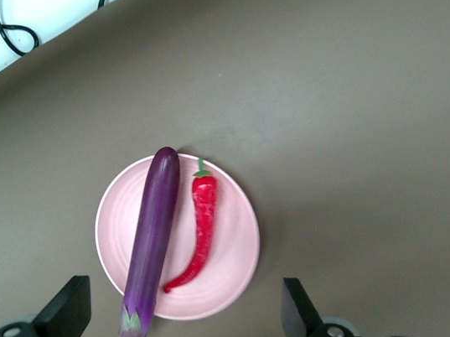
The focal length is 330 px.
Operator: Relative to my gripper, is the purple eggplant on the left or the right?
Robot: Left.
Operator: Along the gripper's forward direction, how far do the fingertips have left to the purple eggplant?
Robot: 17.9 cm.
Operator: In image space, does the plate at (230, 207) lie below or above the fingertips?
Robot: Above.
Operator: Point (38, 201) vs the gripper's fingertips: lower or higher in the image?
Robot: Higher.
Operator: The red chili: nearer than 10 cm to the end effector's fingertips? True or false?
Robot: False.
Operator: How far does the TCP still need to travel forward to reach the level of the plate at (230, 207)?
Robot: 21.2 cm.
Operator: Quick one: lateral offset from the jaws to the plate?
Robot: 3.6 cm right.
